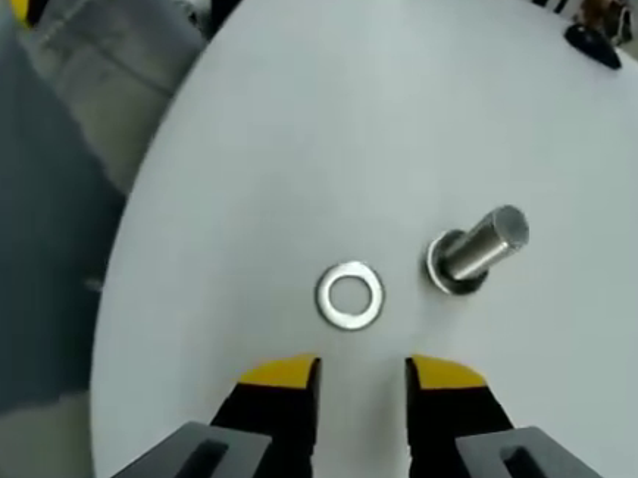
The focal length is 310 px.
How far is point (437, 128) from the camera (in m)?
0.206
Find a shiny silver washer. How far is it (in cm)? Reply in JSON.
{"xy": [352, 268], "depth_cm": 16.3}
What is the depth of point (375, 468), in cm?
12.3
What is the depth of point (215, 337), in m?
0.144
